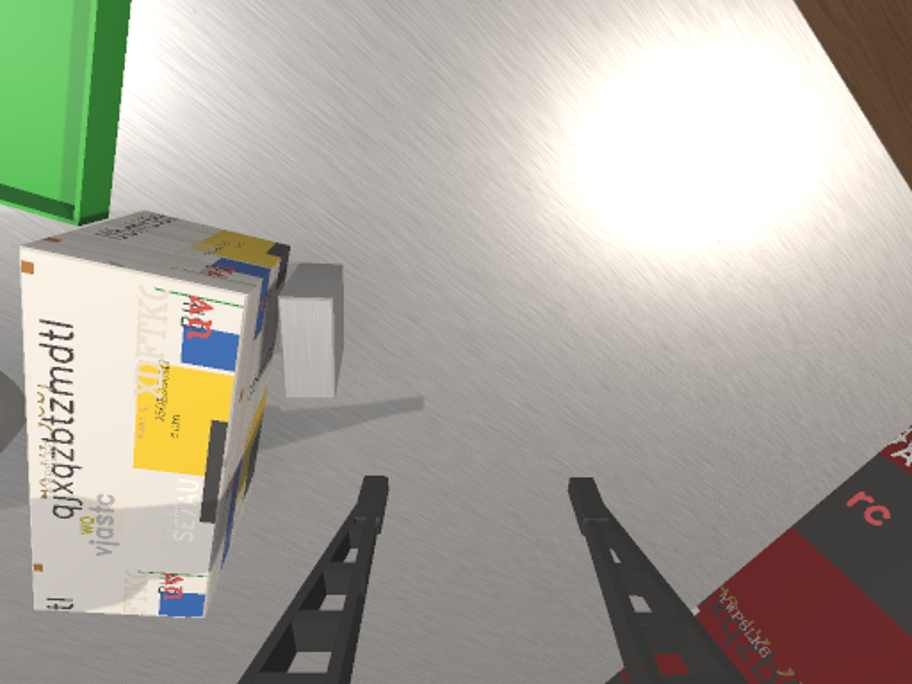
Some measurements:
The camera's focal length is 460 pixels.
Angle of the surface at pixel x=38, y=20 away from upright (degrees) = 90 deg
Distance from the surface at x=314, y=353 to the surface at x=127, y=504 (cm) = 7.9 cm
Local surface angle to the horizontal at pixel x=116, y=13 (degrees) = 90 deg
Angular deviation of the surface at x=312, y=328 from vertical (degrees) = 90 deg
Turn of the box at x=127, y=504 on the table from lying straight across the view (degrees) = 74 deg
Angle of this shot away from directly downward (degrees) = 25 deg
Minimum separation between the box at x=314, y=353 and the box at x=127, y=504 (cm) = 0.5 cm
